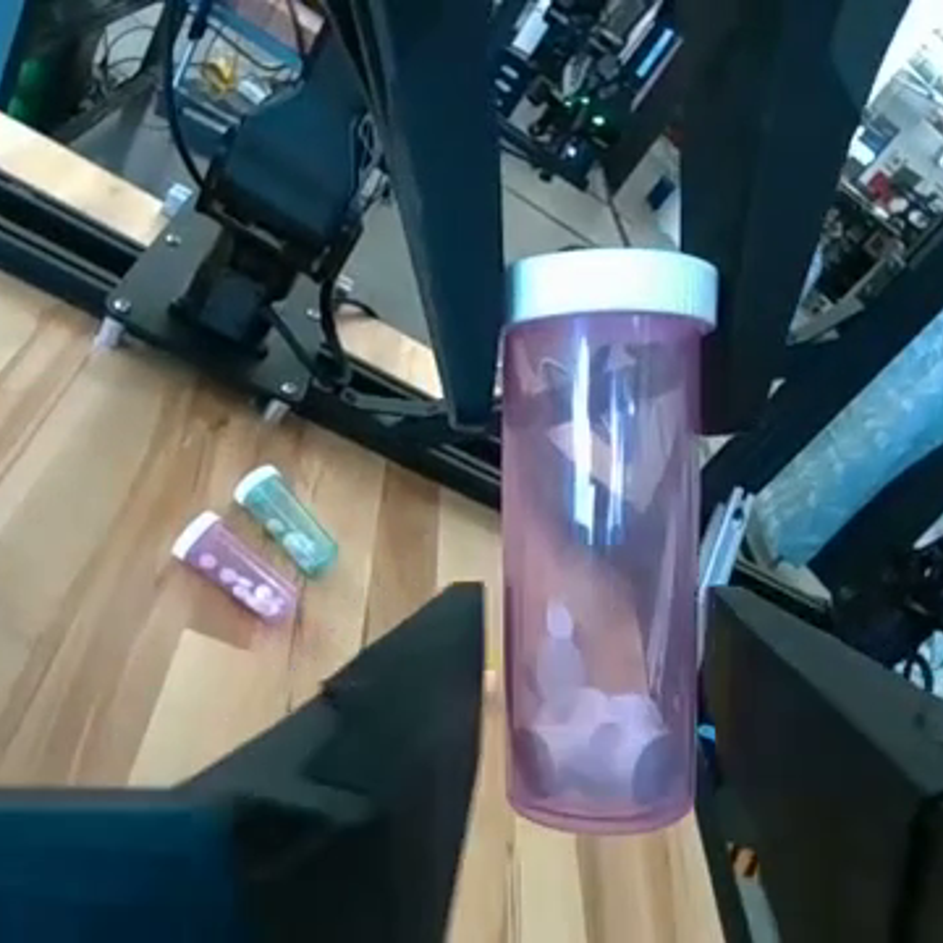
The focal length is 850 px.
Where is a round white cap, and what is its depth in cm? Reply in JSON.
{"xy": [588, 278], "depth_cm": 10.5}
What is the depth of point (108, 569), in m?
0.388
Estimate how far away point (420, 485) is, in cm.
58.3
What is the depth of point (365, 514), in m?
0.527
